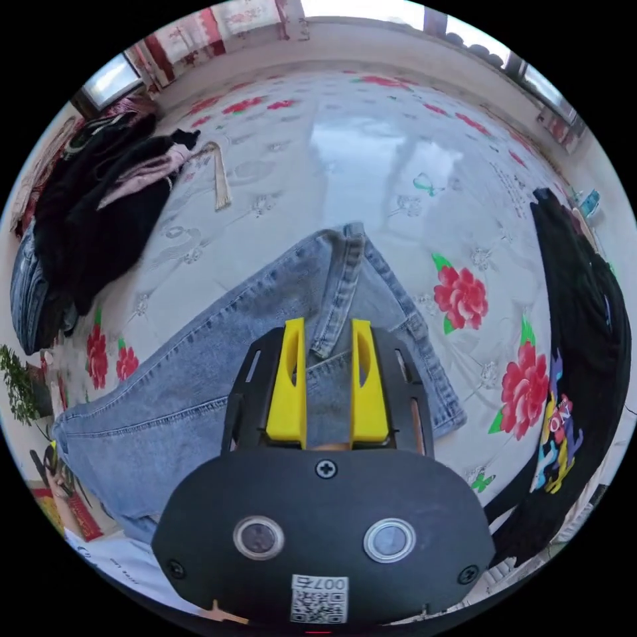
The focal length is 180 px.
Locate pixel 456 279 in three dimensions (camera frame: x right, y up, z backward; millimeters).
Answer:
(155, 51, -174)

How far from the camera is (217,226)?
0.208m

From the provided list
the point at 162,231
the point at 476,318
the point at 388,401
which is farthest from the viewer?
the point at 162,231

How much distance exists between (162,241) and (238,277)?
0.592 ft

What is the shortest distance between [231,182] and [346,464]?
344 mm

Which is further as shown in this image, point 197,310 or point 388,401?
point 197,310

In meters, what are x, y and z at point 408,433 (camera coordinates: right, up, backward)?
(0.032, -0.040, -0.056)

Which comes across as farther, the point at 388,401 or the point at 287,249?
the point at 287,249

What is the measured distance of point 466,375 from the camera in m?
0.161

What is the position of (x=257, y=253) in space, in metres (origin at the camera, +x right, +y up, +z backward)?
(-0.071, 0.081, -0.197)

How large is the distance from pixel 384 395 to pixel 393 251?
16.6cm

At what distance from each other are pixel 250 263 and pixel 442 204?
0.267 meters

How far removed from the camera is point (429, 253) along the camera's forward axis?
0.596 feet

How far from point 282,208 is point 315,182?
61 mm

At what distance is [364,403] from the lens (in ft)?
0.224

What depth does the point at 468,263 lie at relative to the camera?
17.8 cm

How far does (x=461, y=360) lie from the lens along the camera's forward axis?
0.164 metres

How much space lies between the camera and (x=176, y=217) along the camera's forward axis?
222 mm

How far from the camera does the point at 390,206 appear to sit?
0.635 feet

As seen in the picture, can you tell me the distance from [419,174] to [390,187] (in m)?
0.071

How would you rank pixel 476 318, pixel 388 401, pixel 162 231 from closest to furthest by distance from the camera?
pixel 388 401, pixel 476 318, pixel 162 231

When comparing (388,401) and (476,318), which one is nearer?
(388,401)

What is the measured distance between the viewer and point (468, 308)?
169 mm
